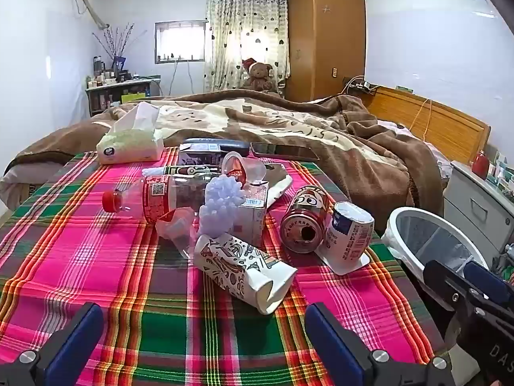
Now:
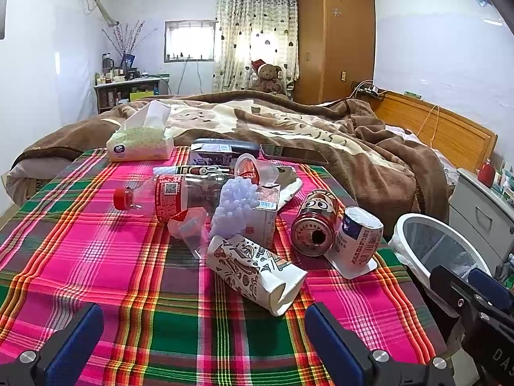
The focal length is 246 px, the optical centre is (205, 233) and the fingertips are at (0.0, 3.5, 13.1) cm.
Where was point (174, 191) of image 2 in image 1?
[161, 192]
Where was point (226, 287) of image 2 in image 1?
[215, 286]
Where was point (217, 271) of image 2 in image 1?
[205, 270]
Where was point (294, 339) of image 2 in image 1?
[284, 337]
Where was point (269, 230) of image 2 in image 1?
[257, 228]
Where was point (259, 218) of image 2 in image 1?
[247, 217]
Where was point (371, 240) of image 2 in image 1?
[362, 235]
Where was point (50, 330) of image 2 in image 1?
[42, 333]
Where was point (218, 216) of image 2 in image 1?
[203, 215]
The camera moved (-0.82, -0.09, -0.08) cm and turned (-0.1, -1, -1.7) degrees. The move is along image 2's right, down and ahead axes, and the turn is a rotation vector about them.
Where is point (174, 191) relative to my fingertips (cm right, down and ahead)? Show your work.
Match in image 1: (161, 192)
Lens distortion: small
Without the rotation = (161, 192) rotated by (0.1, 1, 1.7) degrees = (167, 190)
Parallax in x = 167 - 174 = -7 px, too small to triangulate
Depth: about 27.2 cm
Right of the camera = (x - centre x) * depth / focal length = (174 - 205) * 27.2 / 246 = -3.4 cm
Down from the camera = (y - centre y) * depth / focal length = (191 - 233) * 27.2 / 246 = -4.6 cm
From the fingertips = (right, down, depth) - fingertips = (-3.4, -4.6, 27.2) - (0.0, 3.5, 13.1) = (-3.4, -8.1, 14.1) cm
Is that point where the fingertips would close? no
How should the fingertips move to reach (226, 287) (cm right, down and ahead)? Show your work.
Match in image 1: (215, 286)
Lens distortion: small
Without the rotation = (215, 286) rotated by (0.1, 1, 1.7) degrees = (218, 286)
Parallax in x = 218 - 226 = -8 px, too small to triangulate
Depth: about 22.5 cm
Right of the camera = (x - centre x) * depth / focal length = (226 - 205) * 22.5 / 246 = 1.9 cm
Down from the camera = (y - centre y) * depth / focal length = (287 - 233) * 22.5 / 246 = 4.9 cm
From the fingertips = (right, down, depth) - fingertips = (1.9, 4.9, 22.5) - (0.0, 3.5, 13.1) = (1.9, 1.4, 9.4) cm
Is that point where the fingertips would close? no
